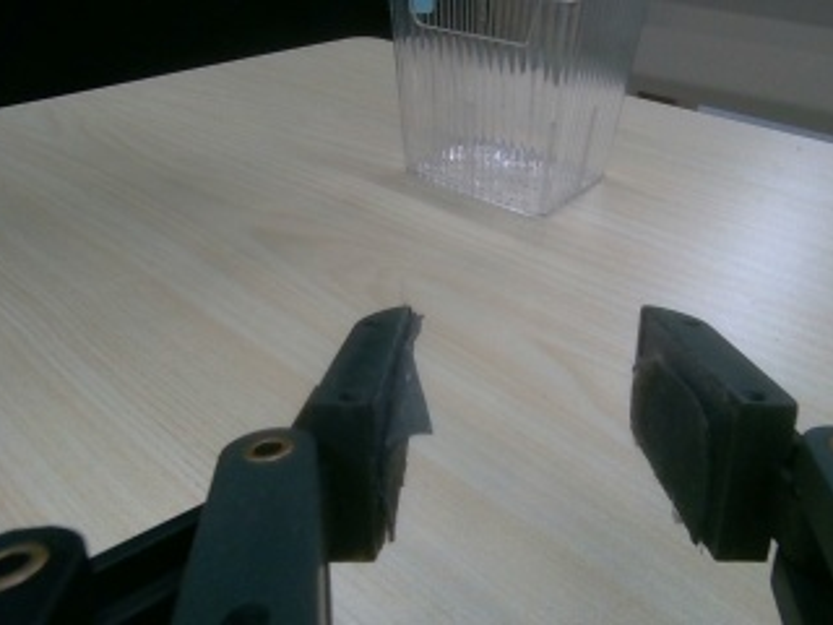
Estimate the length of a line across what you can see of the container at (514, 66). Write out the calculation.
Actual size: about 12.0 cm
Opposite edges: (402, 108), (620, 108)
Size in the image = 620 - 402 = 218 px
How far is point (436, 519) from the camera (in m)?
0.158
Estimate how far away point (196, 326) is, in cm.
21.9
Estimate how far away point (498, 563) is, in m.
0.148
